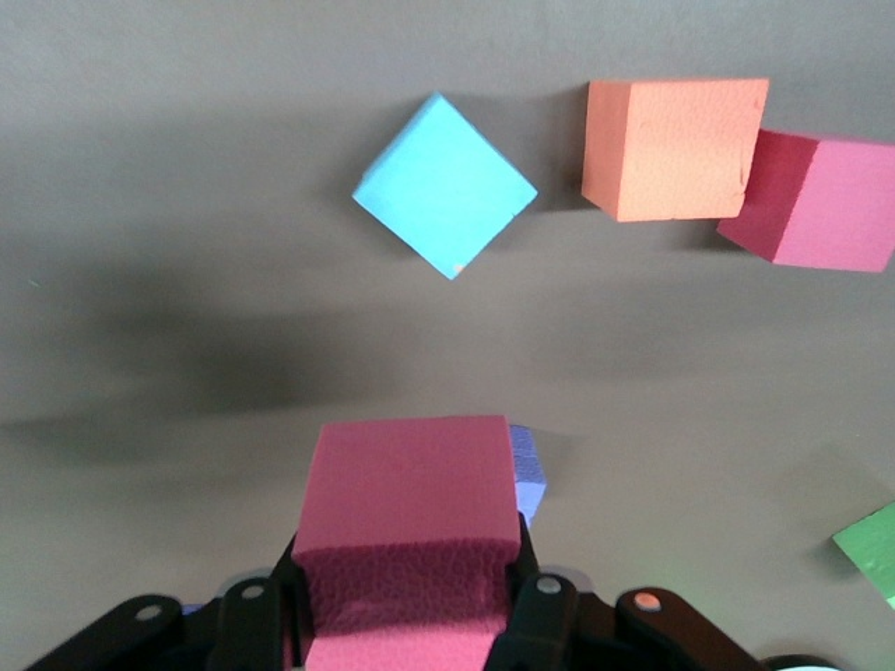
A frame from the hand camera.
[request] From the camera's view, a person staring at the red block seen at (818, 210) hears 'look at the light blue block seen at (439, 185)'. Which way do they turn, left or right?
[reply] left
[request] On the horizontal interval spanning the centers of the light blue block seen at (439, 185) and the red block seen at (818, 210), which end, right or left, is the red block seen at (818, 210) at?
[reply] right
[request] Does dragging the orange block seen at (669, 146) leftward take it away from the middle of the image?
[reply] no
